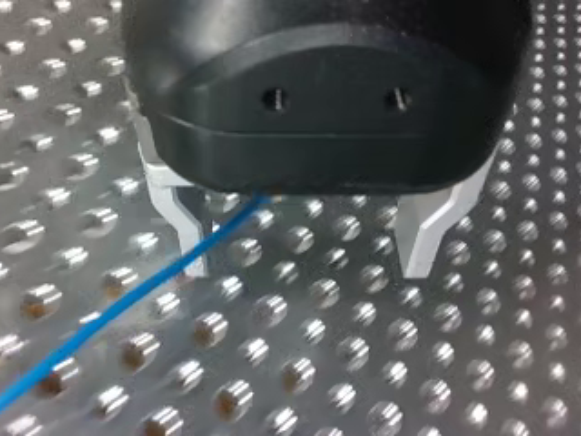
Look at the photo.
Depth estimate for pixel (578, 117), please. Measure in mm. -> 289 millimetres
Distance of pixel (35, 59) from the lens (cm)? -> 18.1 centimetres
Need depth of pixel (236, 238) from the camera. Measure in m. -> 0.171 metres
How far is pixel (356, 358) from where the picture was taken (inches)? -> 6.4 inches
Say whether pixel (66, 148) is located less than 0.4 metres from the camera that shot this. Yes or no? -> yes
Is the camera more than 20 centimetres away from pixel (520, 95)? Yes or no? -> yes
